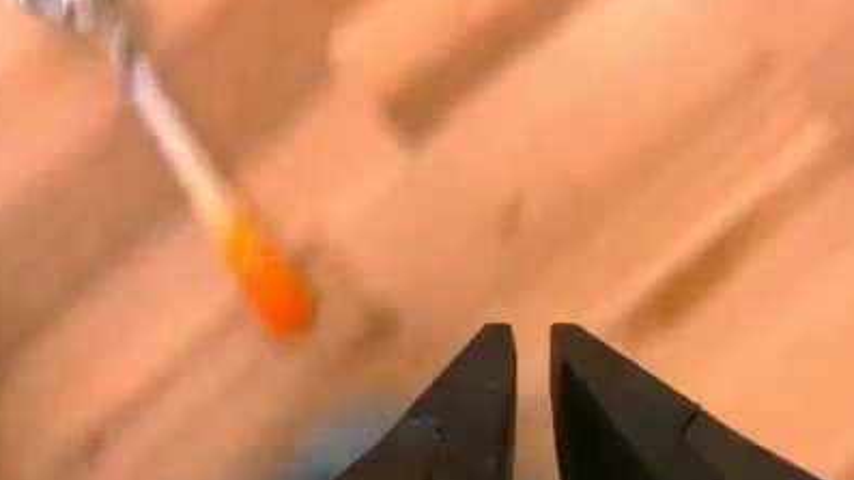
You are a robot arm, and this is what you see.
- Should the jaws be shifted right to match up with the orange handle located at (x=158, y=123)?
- no
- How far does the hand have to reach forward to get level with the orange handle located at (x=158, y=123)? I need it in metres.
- 0.121 m
